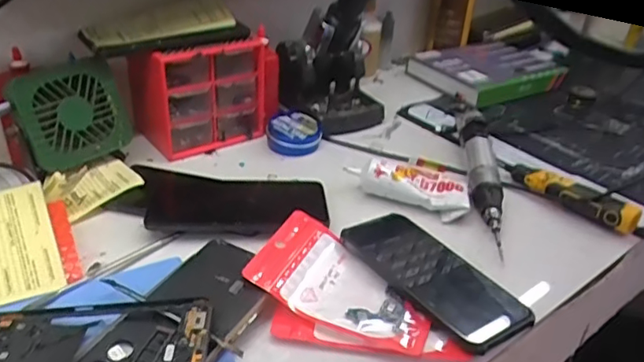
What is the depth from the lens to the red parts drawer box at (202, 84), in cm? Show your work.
Edges: (133, 112), (278, 78)
Actual size across the line of sight ≈ 18.0 cm
Size in pixels = √((278 - 133)² + (112 - 78)²) = 149 px
Focal length ≈ 570 px
Depth = focal length × actual size / size in pixels = 570 × 18.0 / 149 = 68.9 cm
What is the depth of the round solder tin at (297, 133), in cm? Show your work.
Edges: (266, 133), (322, 133)
Actual size across the line of sight ≈ 6.7 cm
Size in pixels = 322 - 266 = 56 px
Depth = focal length × actual size / size in pixels = 570 × 6.7 / 56 = 68.2 cm
